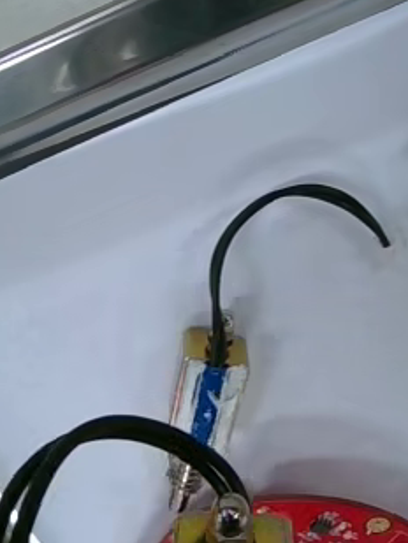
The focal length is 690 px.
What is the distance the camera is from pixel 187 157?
15.4cm

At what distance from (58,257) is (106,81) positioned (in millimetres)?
55

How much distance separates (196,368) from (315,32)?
0.259 feet

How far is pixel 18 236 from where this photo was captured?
16.2 cm

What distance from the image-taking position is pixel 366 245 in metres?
0.16

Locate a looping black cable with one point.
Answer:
(25, 506)

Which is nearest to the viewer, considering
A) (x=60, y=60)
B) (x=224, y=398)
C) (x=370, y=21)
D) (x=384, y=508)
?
(x=60, y=60)

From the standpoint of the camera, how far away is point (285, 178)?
0.513 ft

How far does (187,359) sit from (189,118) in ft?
0.18

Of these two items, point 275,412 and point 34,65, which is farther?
point 275,412

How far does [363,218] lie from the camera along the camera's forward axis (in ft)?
0.51

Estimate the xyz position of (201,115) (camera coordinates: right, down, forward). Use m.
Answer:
(0.000, -0.034, 0.150)

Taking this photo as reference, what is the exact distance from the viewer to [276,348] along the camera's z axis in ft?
0.57

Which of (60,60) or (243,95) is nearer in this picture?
(60,60)

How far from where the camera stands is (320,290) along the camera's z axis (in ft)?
0.55

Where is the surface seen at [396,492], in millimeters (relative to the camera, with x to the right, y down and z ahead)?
(55, 63, 194)

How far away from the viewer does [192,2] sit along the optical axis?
0.378 feet

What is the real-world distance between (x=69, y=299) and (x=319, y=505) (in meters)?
0.08
